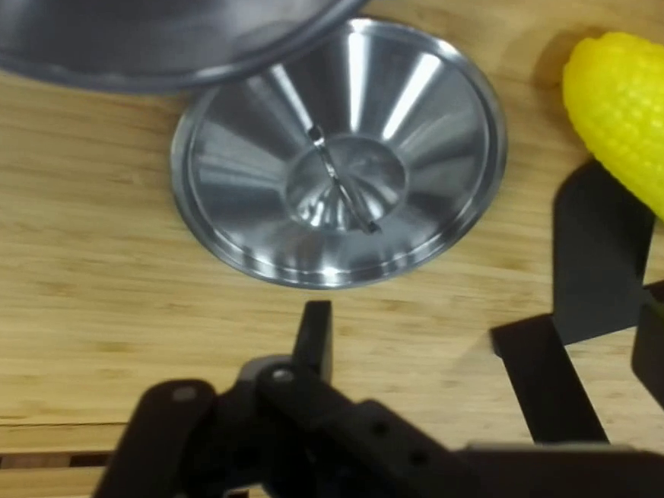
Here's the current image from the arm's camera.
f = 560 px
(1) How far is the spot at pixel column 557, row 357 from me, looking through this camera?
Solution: Maybe 0.288 meters.
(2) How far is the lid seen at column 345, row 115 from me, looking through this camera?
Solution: Maybe 0.189 meters.
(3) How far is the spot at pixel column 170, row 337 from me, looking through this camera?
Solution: Maybe 0.273 meters.
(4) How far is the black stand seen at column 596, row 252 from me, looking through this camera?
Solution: Maybe 0.265 meters.
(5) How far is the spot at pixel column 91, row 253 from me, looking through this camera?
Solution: Maybe 0.227 meters.
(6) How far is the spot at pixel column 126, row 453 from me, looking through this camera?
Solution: Maybe 0.095 meters.
